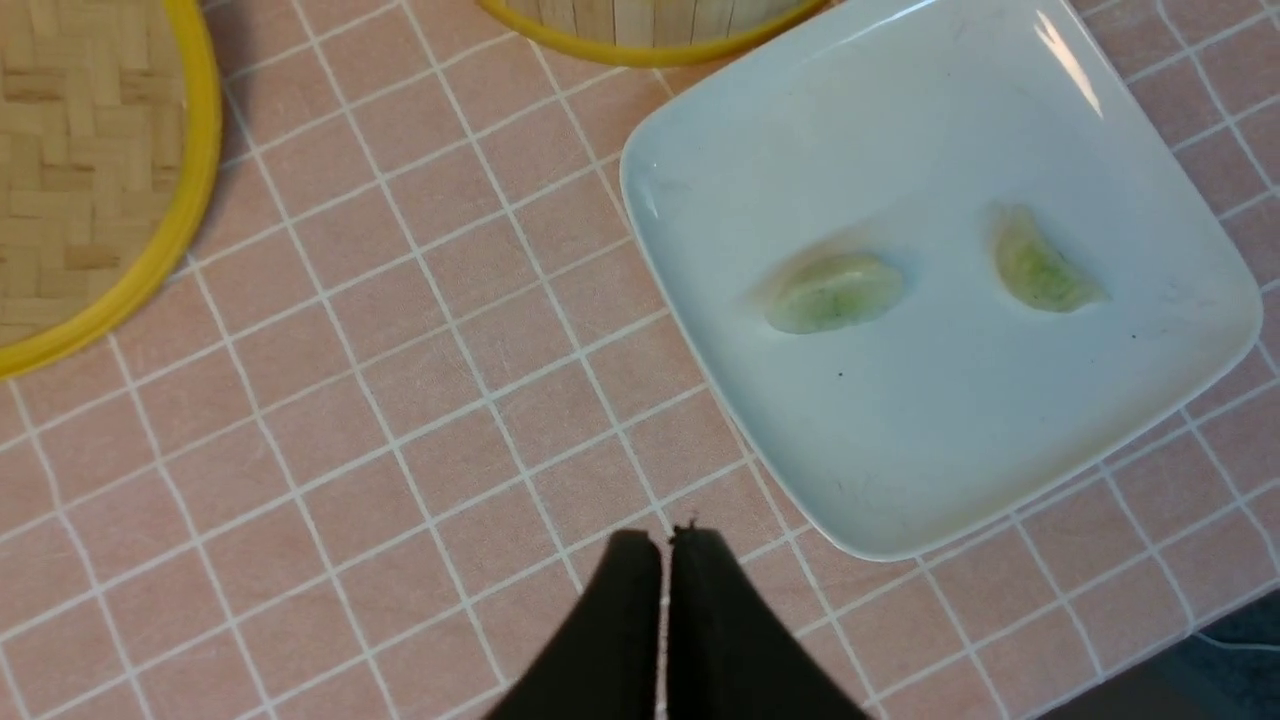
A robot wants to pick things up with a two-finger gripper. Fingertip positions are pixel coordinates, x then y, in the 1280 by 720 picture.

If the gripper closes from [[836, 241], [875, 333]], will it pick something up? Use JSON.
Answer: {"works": true}

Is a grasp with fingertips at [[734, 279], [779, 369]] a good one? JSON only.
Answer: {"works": false, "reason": "misses"}

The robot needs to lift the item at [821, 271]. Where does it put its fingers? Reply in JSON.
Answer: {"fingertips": [[754, 313], [911, 273]]}

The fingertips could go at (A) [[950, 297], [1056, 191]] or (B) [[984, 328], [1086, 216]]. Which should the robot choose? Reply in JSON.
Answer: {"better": "B", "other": "slips"}

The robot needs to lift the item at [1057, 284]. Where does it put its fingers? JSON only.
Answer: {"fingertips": [[1025, 340], [1072, 216]]}

